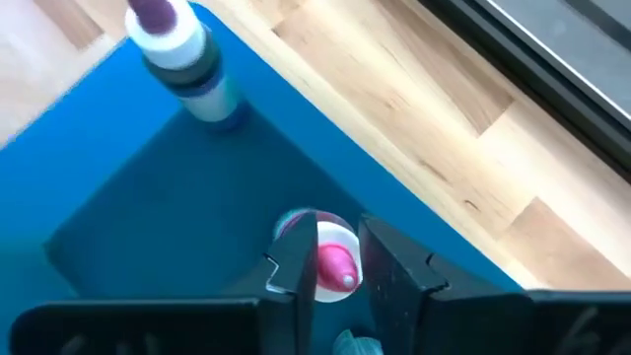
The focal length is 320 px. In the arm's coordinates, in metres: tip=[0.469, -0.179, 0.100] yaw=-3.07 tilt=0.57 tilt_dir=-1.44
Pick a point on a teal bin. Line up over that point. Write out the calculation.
Teal bin: at (145, 201)
Going straight down, the gripper lands at: (337, 238)
Error right in the picture: about -0.126 m
Error up in the picture: about 0.024 m
Picture right, in the arm's axes = (cos(yaw), sin(yaw)) = (cos(-3.07), sin(-3.07)) = (-0.997, -0.072)
Picture up, in the arm's axes = (-sin(yaw), cos(yaw)) = (0.072, -0.997)
Move = error right * picture right + error up * picture up = -0.126 * (-0.997, -0.072) + 0.024 * (0.072, -0.997) = (0.127, -0.015) m
Goal = tip + move = (0.469, -0.179) + (0.127, -0.015) = (0.596, -0.194) m
Length of the move = sqrt(0.127^2 + (-0.015)^2) = 0.128 m
Lined up before the move (within 0.02 m)? 0.128 >= 0.02, so no
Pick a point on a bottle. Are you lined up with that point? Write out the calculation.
Bottle: at (172, 35)
Going straight down, the gripper lands at: (337, 238)
Error right in the picture: about -0.069 m
Error up in the picture: about 0.078 m
Picture right, in the arm's axes = (cos(yaw), sin(yaw)) = (cos(-3.07), sin(-3.07)) = (-0.997, -0.072)
Picture up, in the arm's axes = (-sin(yaw), cos(yaw)) = (0.072, -0.997)
Move = error right * picture right + error up * picture up = -0.069 * (-0.997, -0.072) + 0.078 * (0.072, -0.997) = (0.074, -0.073) m
Goal = tip + move = (0.469, -0.179) + (0.074, -0.073) = (0.543, -0.252) m
Length of the move = sqrt(0.074^2 + (-0.073)^2) = 0.104 m
Lined up (within 0.02 m)? 0.104 >= 0.02, so no
